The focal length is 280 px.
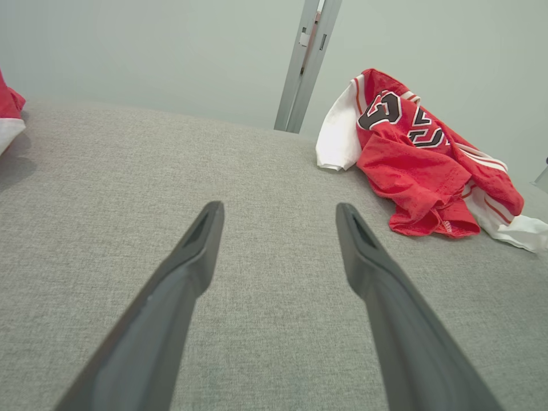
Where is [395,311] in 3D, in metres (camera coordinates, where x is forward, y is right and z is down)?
(0.066, 0.029, 0.025)

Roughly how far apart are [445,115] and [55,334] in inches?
38.14

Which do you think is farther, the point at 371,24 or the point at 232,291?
the point at 371,24

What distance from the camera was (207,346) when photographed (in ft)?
0.547

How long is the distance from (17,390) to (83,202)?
135 millimetres

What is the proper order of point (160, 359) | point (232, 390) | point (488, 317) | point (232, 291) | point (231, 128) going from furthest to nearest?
1. point (231, 128)
2. point (488, 317)
3. point (232, 291)
4. point (232, 390)
5. point (160, 359)

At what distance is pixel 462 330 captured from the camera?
220 millimetres

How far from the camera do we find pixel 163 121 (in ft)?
1.210

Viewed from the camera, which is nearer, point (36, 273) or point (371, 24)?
point (36, 273)

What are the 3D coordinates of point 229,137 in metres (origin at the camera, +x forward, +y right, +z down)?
(0.378, -0.061, -0.094)

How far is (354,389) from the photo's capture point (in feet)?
0.561

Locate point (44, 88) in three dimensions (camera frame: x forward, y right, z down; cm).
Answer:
(62.0, -53.9, -27.6)

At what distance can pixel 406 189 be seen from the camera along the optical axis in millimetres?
296

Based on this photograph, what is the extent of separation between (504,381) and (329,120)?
0.304 metres

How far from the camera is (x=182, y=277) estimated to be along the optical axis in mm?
75

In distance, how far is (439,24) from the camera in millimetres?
651

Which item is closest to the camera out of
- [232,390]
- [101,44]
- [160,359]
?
[160,359]

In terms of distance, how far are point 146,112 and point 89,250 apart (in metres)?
0.253

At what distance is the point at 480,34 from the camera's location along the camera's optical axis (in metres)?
0.676

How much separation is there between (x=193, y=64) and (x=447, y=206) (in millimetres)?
604

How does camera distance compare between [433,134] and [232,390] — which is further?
[433,134]

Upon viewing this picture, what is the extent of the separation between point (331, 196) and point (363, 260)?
0.778ft

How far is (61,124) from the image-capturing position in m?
0.308
